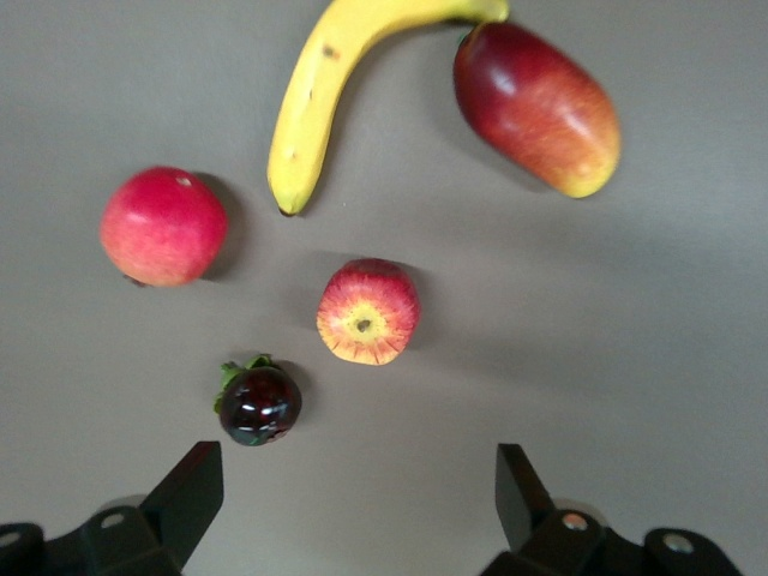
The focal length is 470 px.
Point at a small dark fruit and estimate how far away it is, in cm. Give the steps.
Position in the image: (257, 407)
Edges: (218, 412), (296, 386)
Apparent size = √((296 − 218)² + (412 − 386)²) = 82 px
Physical size ≈ 5.8 cm
Depth = focal length × physical size / apparent size = 470 × 5.8 / 82 = 33.2 cm
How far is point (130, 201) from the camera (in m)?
0.28
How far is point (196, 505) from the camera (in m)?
0.13
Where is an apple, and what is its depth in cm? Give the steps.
Position in the image: (369, 311)
Edges: (325, 289), (412, 333)
Apparent size = √((412 − 325)² + (333 − 289)²) = 97 px
Physical size ≈ 6.2 cm
Depth = focal length × physical size / apparent size = 470 × 6.2 / 97 = 30.0 cm
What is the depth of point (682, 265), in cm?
32.7
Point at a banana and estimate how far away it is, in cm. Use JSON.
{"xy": [351, 24], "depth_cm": 27.2}
